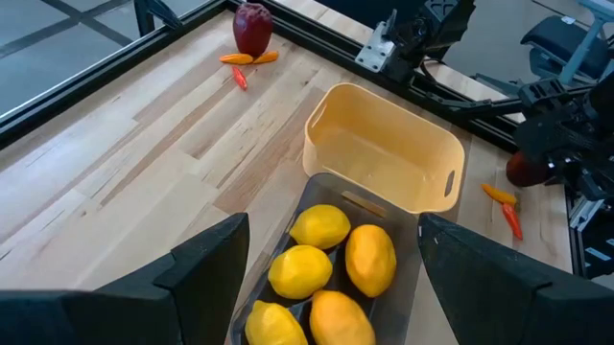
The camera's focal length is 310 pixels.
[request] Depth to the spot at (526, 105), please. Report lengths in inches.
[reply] 17.6 in from the camera.
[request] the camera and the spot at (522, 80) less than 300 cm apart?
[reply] yes
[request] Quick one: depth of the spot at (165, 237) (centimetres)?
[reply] Roughly 34.5 cm from the viewpoint.
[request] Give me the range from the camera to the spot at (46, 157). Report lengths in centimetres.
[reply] The camera is 36.4 cm from the spot at (46, 157).
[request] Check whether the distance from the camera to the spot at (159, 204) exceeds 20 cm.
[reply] yes
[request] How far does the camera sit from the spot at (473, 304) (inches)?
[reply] It's 3.0 in away.
